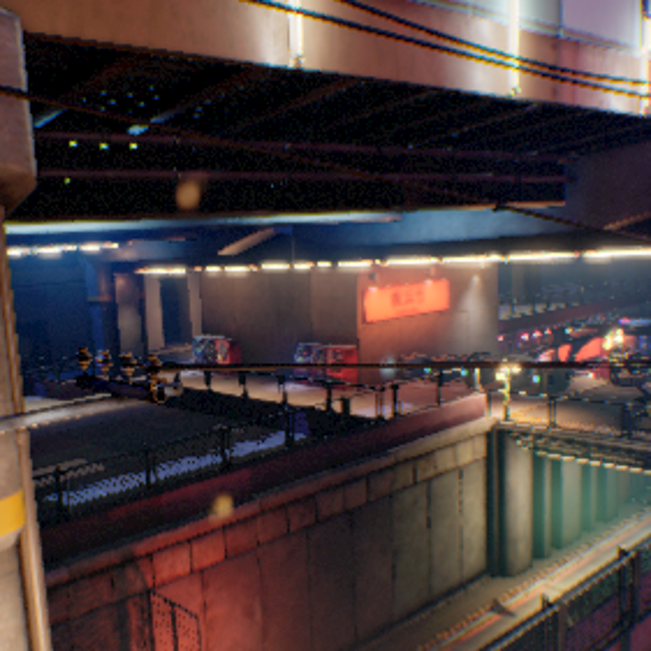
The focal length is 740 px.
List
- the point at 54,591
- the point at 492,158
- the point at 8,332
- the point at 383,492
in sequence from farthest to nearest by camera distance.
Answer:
the point at 383,492 > the point at 492,158 > the point at 54,591 > the point at 8,332

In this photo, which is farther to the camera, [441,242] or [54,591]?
[441,242]

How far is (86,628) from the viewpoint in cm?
1673

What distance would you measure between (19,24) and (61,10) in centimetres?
107

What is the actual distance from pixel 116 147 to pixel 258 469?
463 inches

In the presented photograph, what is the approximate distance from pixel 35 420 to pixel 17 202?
309 cm

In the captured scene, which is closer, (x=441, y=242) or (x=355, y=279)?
(x=441, y=242)

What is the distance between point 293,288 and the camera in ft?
127

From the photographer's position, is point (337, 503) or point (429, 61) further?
point (337, 503)

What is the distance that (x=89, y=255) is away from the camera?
135ft

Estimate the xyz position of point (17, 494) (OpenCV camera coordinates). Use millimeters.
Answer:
(-2805, 1537, 6283)

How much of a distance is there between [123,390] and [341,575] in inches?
795

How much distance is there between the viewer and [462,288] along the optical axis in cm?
4249

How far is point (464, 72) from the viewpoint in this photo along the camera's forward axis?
40.2 ft

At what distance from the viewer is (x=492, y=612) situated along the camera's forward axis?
26.8m

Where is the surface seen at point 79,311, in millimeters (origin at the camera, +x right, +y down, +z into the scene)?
(-18053, -972, 51965)

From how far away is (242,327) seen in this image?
41.9 metres

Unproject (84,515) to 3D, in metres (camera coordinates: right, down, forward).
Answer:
(-5.82, 4.57, 16.84)

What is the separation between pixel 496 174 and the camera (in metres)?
19.6

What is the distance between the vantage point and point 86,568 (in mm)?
16489

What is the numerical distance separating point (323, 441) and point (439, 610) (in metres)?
8.67

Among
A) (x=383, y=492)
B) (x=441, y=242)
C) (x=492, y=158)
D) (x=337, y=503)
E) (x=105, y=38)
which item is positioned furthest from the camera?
(x=441, y=242)

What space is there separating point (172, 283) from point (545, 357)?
2975cm
